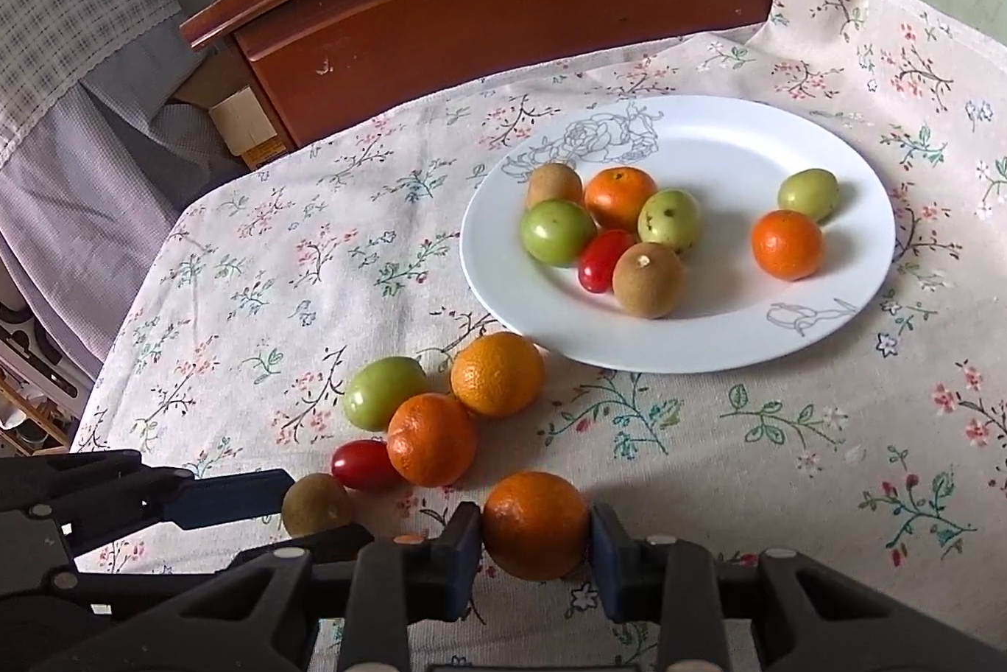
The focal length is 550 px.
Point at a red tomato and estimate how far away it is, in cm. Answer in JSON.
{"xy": [366, 464], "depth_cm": 19.4}
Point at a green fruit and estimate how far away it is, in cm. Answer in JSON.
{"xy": [384, 392], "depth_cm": 20.4}
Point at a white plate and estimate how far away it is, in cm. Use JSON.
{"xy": [731, 135], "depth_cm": 26.4}
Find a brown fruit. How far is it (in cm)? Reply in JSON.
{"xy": [316, 505], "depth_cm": 17.9}
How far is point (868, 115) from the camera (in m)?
0.252
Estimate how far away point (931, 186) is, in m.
0.215
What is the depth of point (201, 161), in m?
0.510
